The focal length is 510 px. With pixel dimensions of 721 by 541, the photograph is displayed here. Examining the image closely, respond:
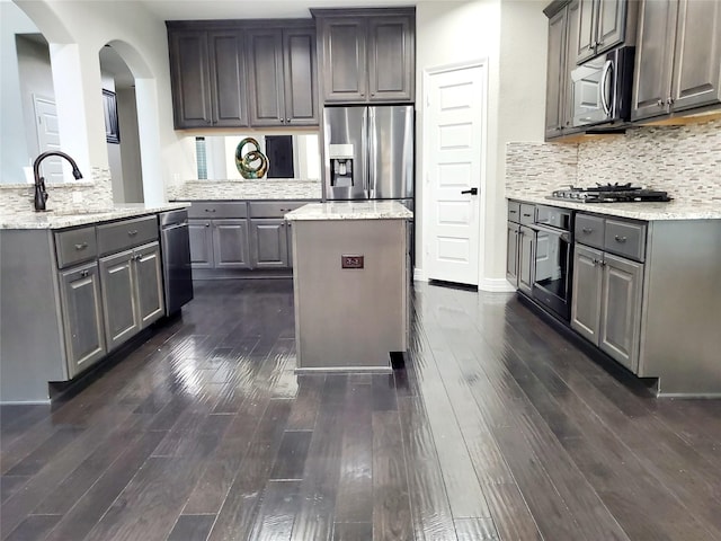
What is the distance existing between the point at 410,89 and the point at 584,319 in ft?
10.2

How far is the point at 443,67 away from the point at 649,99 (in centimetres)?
231

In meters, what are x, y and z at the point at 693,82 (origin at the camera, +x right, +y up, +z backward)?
(1.64, 0.93, -2.51)

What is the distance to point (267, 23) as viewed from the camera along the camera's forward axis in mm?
5309

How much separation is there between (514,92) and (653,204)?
6.43 ft

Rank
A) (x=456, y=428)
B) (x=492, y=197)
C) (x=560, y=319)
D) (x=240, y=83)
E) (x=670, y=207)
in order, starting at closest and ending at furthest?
1. (x=456, y=428)
2. (x=670, y=207)
3. (x=560, y=319)
4. (x=492, y=197)
5. (x=240, y=83)

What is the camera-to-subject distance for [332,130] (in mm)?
5121

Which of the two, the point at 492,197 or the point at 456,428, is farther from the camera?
the point at 492,197

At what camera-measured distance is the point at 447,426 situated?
7.23 feet

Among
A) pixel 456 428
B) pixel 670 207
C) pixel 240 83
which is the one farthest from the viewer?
pixel 240 83

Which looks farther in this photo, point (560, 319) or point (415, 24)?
point (415, 24)

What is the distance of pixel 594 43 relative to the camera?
3455 millimetres

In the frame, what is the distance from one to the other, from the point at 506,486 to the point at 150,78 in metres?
5.00

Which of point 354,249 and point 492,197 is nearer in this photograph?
point 354,249

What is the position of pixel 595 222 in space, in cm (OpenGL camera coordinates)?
(133, 27, -286)

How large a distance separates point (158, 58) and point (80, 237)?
3.30 metres

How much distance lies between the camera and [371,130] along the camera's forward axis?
5098mm

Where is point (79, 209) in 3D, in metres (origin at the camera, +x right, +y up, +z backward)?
(-1.93, 0.42, -3.49)

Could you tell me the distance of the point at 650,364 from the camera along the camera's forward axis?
2.42 meters

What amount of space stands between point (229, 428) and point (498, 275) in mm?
3201

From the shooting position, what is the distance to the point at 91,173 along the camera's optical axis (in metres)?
3.87

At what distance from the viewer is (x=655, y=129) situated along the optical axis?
3379mm

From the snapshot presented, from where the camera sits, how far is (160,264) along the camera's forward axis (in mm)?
3631
